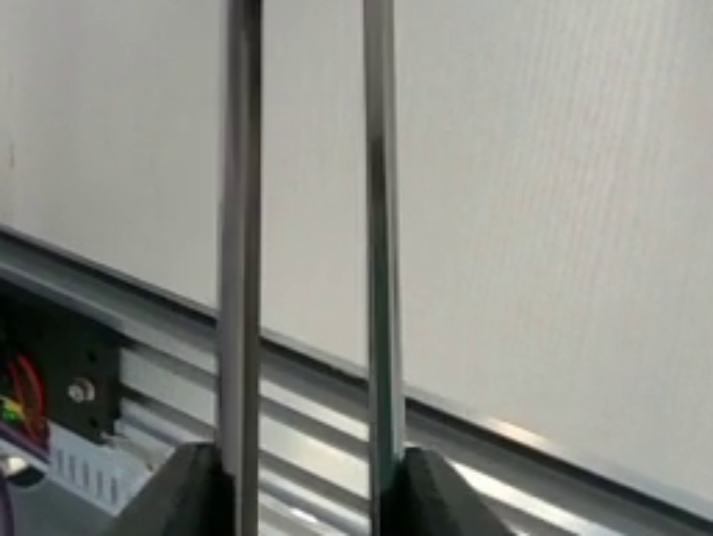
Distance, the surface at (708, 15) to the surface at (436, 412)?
19.4 cm
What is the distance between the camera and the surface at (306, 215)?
Roughly 46.2 cm.
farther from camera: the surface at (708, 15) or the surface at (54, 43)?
The farther one is the surface at (54, 43).
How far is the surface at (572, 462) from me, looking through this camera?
Roughly 42.7 cm.
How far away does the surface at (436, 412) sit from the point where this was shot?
It's 45.8 cm away.
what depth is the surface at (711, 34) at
It's roughly 34.9 cm from the lens.
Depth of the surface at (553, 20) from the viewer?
Close to 37.6 cm.
